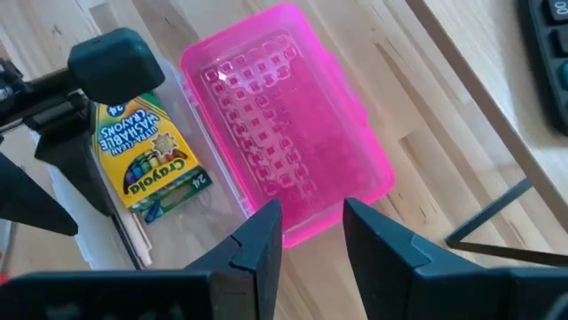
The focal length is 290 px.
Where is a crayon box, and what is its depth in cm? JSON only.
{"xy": [151, 164], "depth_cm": 25.4}
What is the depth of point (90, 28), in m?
0.300
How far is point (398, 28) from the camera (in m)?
0.351
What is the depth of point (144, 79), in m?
0.162
